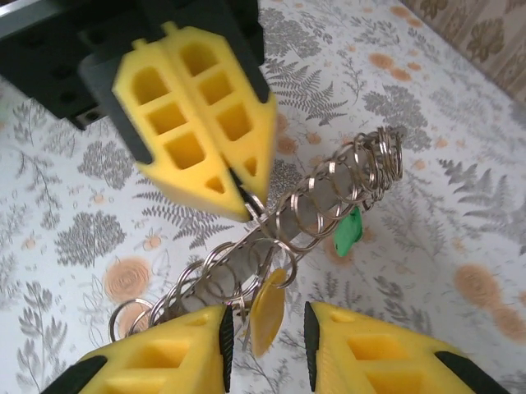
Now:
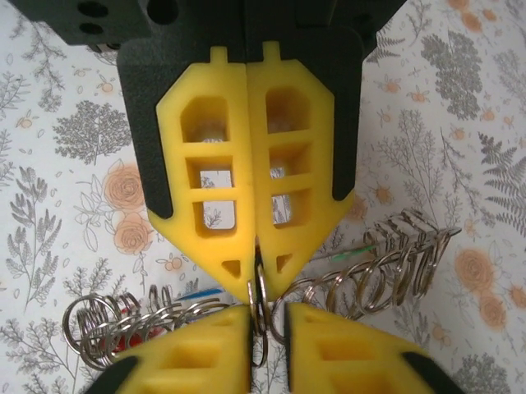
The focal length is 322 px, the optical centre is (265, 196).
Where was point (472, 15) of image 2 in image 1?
[400, 69]
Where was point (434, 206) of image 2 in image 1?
[416, 233]
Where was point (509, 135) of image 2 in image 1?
[465, 155]
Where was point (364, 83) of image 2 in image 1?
[321, 143]
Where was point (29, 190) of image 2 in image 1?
[35, 302]
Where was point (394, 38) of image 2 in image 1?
[339, 102]
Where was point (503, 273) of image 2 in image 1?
[507, 282]
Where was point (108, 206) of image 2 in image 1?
[110, 301]
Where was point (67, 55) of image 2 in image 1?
[63, 179]
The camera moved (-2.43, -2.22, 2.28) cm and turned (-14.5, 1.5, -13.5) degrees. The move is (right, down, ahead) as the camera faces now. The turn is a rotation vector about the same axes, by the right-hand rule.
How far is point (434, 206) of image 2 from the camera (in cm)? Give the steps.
Match in image 1: (416, 233)
Lens distortion: small
Corrected for the turn = (416, 233) rotated by (14.5, -1.5, 13.5) degrees = (401, 185)
Shift in x = 401 - 434 = -33 px
Pixels from centre = 401 - 265 = 136 px
Depth = (focal length × move right - pixels from centre × move ahead) / shift = (322 × (-2.43) - 136 × 2.28) / (-33) = (-782.46 - 310.08) / (-33) = -1092.54 / (-33) = 33.1 cm
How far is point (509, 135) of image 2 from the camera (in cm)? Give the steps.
Match in image 1: (465, 155)
Lens distortion: small
Corrected for the turn = (465, 155) rotated by (14.5, -1.5, 13.5) degrees = (476, 120)
Shift in x = 476 - 509 = -33 px
Pixels from centre = 476 - 265 = 211 px
Depth = (focal length × move right - pixels from centre × move ahead) / shift = (322 × (-2.43) - 211 × 2.28) / (-33) = (-782.46 - 481.08) / (-33) = -1263.54 / (-33) = 38.3 cm
